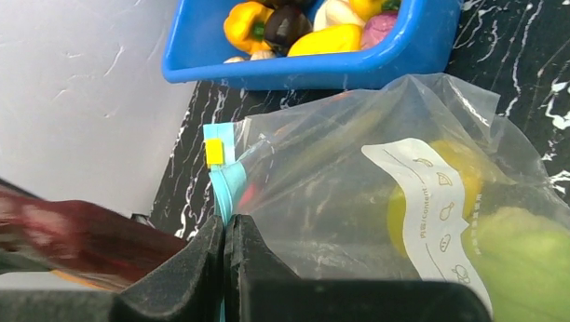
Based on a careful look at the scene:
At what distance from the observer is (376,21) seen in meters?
0.395

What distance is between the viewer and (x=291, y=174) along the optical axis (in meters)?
0.179

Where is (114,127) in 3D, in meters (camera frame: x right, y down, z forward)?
(-0.307, -0.060, 0.701)

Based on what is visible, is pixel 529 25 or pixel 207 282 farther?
pixel 529 25

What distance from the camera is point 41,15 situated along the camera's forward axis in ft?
1.912

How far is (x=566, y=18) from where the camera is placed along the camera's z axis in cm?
35.5

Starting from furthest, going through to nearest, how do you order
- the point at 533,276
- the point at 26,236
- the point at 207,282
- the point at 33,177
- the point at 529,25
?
the point at 33,177
the point at 529,25
the point at 533,276
the point at 26,236
the point at 207,282

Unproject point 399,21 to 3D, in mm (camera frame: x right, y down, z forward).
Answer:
(84, -103, 312)

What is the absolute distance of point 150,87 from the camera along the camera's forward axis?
2.373 feet

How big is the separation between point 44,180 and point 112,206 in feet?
0.434

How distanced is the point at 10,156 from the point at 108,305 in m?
0.706

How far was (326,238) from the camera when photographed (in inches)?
7.08

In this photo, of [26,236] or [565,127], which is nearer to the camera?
[26,236]

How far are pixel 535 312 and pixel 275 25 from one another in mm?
417

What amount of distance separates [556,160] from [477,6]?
0.563 feet

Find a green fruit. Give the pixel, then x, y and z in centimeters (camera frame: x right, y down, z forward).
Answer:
(543, 293), at (15.7, 8.1, 25.7)

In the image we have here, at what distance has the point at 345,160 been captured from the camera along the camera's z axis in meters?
0.198

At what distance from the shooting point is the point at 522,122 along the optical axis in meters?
0.356

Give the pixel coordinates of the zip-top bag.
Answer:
(376, 181)

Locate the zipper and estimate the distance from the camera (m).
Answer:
[222,186], 0.139 m
